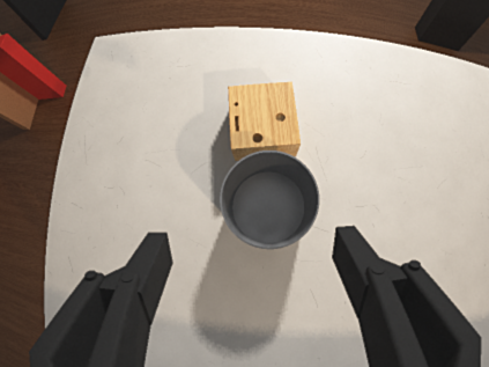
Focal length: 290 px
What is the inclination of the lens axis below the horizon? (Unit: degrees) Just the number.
79
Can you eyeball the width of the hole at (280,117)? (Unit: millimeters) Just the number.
13
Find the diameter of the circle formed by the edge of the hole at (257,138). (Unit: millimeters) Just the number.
13
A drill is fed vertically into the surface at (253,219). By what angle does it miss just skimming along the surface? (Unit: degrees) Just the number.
90
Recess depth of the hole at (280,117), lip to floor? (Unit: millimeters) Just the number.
6
